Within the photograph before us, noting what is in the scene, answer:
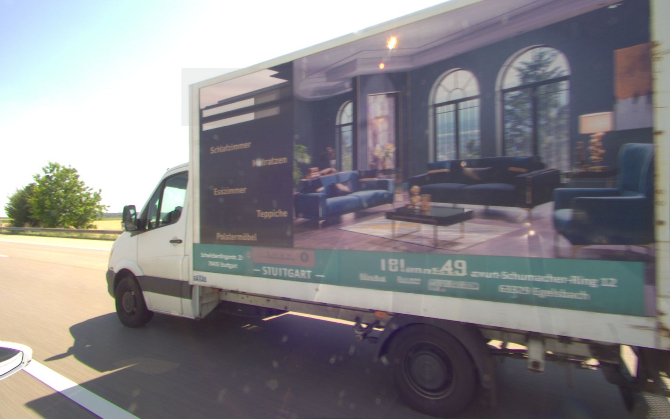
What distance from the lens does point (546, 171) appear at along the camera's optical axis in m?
2.12

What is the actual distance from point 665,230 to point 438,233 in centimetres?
122

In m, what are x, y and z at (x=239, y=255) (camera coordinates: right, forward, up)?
(-1.03, 3.69, -0.41)

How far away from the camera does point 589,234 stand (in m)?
2.03

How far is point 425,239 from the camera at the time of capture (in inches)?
99.0

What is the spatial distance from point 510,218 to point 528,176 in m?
0.28

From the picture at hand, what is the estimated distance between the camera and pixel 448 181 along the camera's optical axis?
8.01 feet

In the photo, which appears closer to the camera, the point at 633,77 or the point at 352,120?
the point at 633,77

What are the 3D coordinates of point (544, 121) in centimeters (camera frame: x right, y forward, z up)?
(131, 216, 57)

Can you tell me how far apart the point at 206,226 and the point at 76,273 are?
821 cm

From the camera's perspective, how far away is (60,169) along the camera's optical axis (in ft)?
127

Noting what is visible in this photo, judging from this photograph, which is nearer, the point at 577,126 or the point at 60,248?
the point at 577,126

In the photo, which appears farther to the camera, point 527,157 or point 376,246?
point 376,246

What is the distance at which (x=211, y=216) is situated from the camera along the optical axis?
412cm

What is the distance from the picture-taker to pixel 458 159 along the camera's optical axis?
2.40 m

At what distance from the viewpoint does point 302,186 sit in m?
3.09

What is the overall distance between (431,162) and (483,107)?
48 centimetres

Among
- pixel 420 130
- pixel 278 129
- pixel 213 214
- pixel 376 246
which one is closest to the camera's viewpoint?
pixel 420 130

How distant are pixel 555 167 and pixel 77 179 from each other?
47290mm

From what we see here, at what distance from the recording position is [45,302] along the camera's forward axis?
20.5ft

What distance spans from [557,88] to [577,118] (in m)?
0.22

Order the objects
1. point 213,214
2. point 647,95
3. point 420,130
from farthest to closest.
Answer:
point 213,214
point 420,130
point 647,95

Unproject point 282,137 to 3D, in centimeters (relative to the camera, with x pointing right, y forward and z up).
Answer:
(-50, 321, 71)
